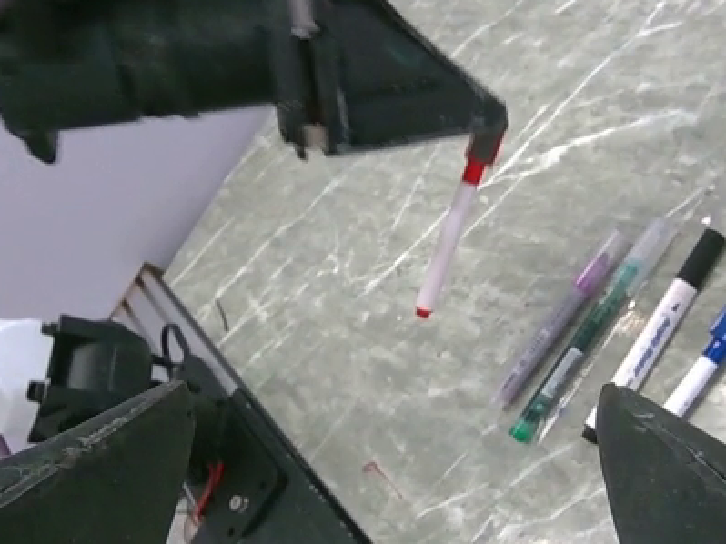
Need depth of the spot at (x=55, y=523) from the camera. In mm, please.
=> 97
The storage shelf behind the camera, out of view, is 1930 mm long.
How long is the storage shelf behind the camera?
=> The storage shelf behind the camera is 1930 mm long.
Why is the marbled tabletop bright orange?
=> The marbled tabletop isn't orange; it is grey with white veins.
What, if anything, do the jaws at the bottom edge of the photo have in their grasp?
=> nothing
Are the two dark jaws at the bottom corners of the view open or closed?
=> open
